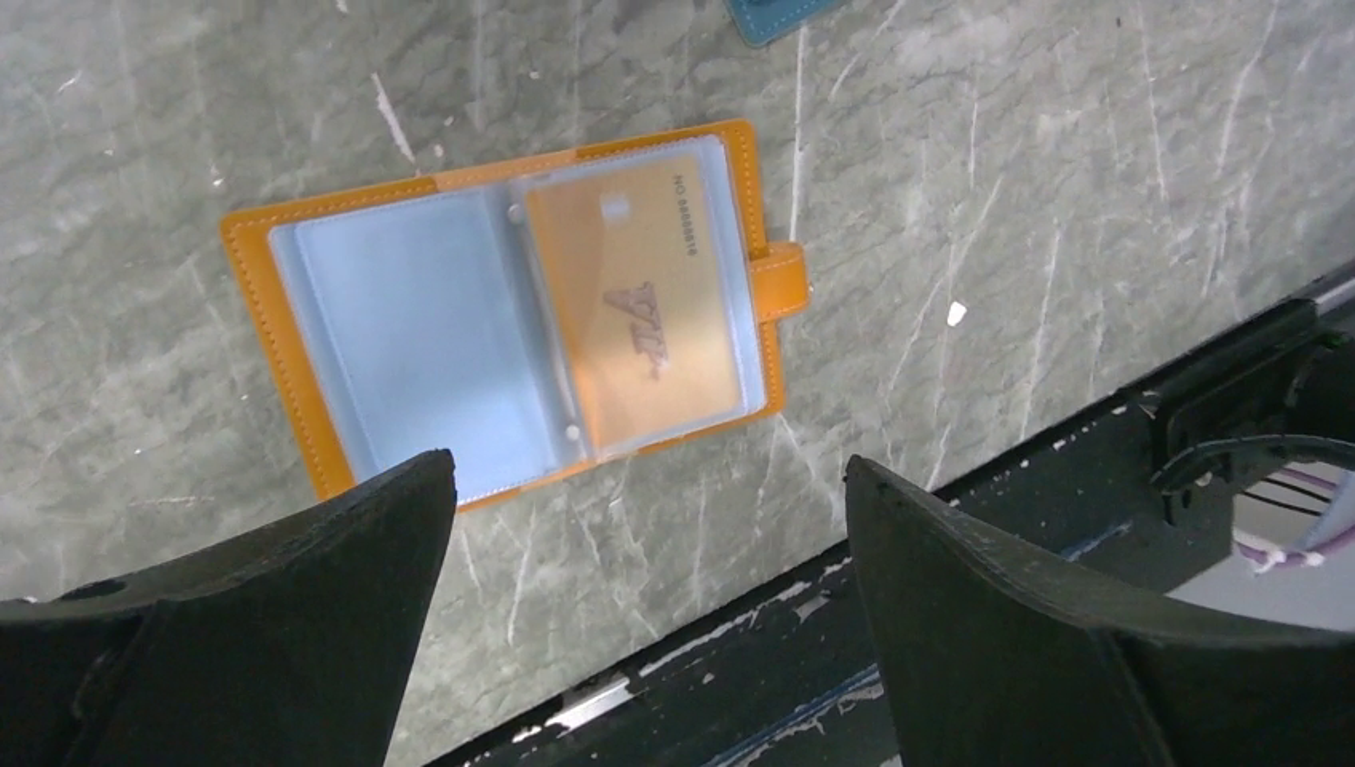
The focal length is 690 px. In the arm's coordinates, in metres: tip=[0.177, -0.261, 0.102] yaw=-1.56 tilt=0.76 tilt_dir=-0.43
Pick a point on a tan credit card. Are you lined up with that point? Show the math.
Tan credit card: pixel (619, 222)
Spot straight below the gripper: (564, 391)
Offset right in the picture ~ 0.017 m
Offset up in the picture ~ 0.053 m
Picture right, in the arm's axes = (cos(yaw), sin(yaw)) = (cos(-1.56), sin(-1.56)) = (0.011, -1.000)
Picture up, in the arm's axes = (-sin(yaw), cos(yaw)) = (1.000, 0.011)
Move = offset right * picture right + offset up * picture up = 0.017 * (0.011, -1.000) + 0.053 * (1.000, 0.011) = (0.053, -0.016) m
Goal = tip + move = (0.177, -0.261) + (0.053, -0.016) = (0.230, -0.277) m
Length of the move = sqrt(0.053**2 + (-0.016)**2) = 0.055 m
Lined up (within 0.02 m)? 0.055 >= 0.02, so no
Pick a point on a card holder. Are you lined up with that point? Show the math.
Card holder: pixel (515, 310)
Spot straight below the gripper: (564, 391)
Offset right in the picture ~ -0.015 m
Offset up in the picture ~ 0.026 m
Picture right, in the arm's axes = (cos(yaw), sin(yaw)) = (cos(-1.56), sin(-1.56)) = (0.011, -1.000)
Picture up, in the arm's axes = (-sin(yaw), cos(yaw)) = (1.000, 0.011)
Move = offset right * picture right + offset up * picture up = -0.015 * (0.011, -1.000) + 0.026 * (1.000, 0.011) = (0.026, 0.015) m
Goal = tip + move = (0.177, -0.261) + (0.026, 0.015) = (0.203, -0.246) m
Length of the move = sqrt(0.026**2 + 0.015**2) = 0.030 m
Lined up (within 0.02 m)? 0.030 >= 0.02, so no
